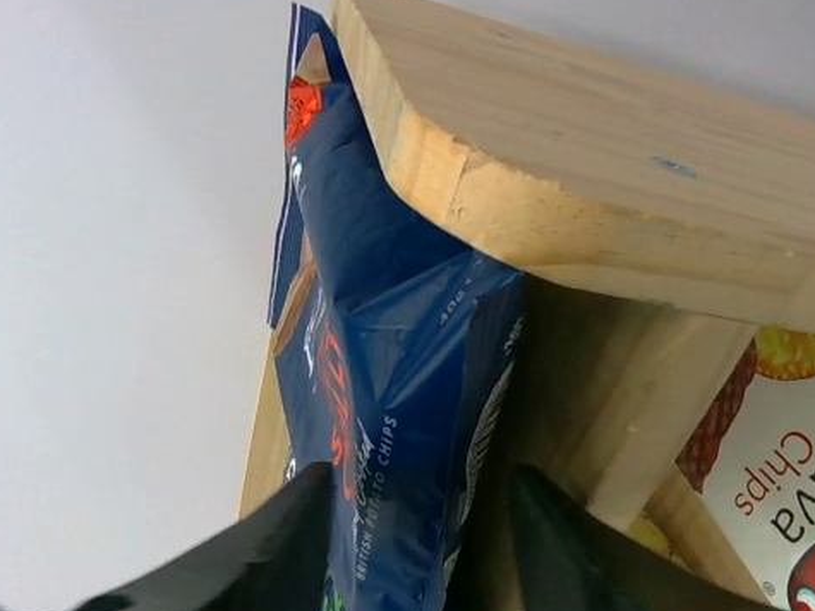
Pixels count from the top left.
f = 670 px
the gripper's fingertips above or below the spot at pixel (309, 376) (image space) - Below.
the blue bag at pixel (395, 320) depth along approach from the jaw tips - 16mm.
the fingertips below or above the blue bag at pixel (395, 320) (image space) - Below.
